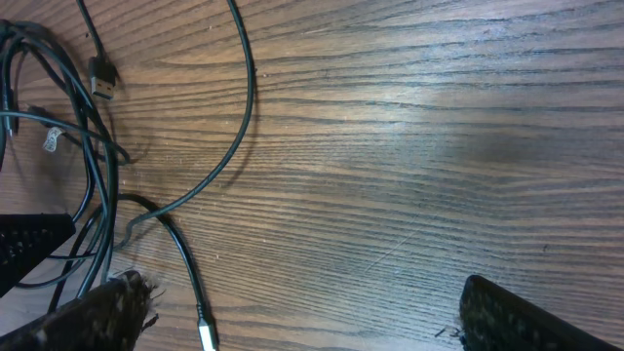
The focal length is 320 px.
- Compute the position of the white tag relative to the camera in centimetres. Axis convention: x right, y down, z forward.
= (-22.3, -2.3, 27.0)
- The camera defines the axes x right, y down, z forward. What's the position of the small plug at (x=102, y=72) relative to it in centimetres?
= (-14.1, -6.9, 21.5)
